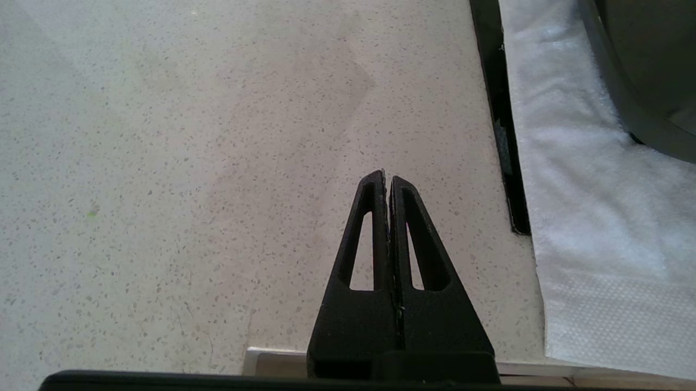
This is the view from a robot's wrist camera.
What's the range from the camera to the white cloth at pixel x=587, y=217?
I'd estimate 10.6 inches.
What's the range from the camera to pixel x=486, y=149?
I'd estimate 12.0 inches.
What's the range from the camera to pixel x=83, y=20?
I'd estimate 14.7 inches.
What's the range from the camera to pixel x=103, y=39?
I'd estimate 14.1 inches.
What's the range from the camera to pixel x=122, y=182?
I'd estimate 10.9 inches.
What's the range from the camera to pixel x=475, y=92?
I'd estimate 13.2 inches.
